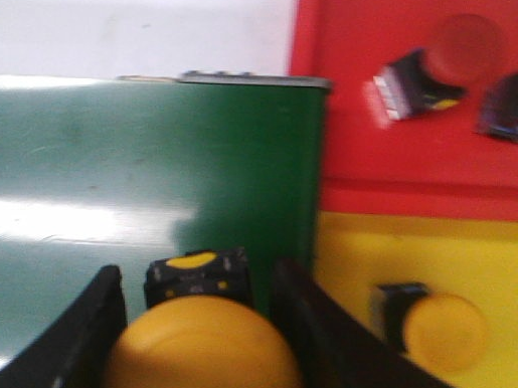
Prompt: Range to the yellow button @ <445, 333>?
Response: 9.1 inches

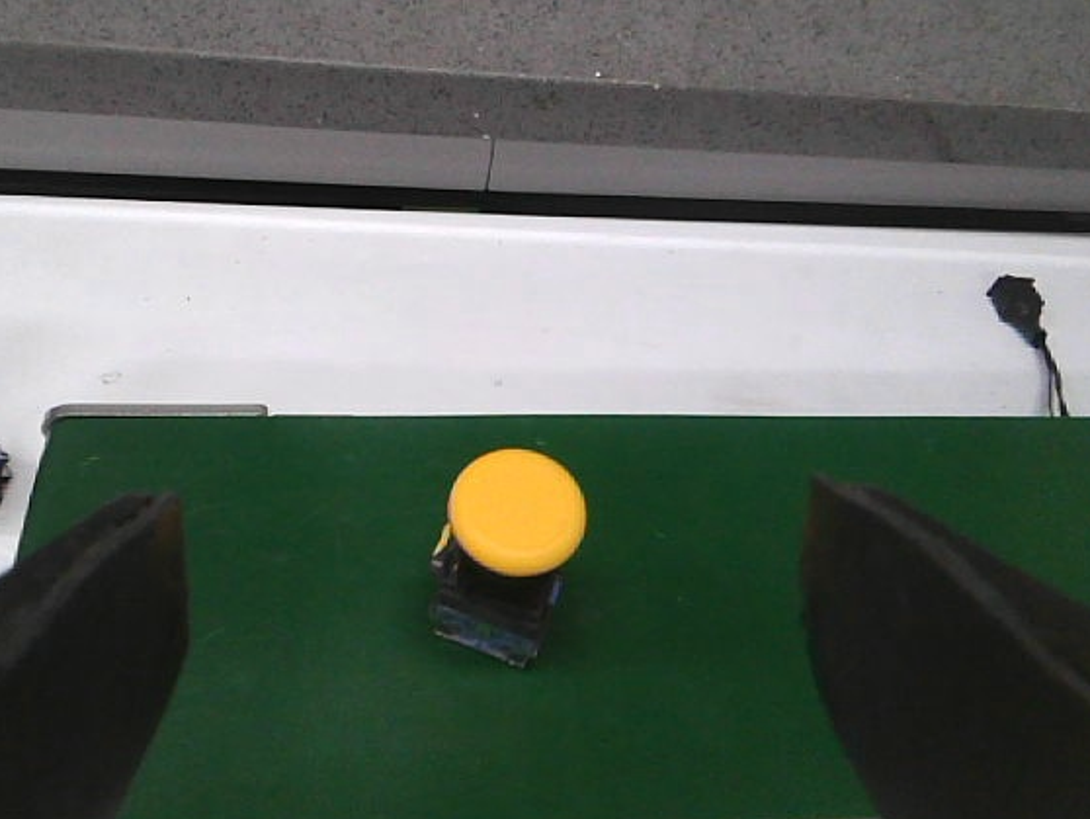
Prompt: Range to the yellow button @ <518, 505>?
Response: 10.6 inches

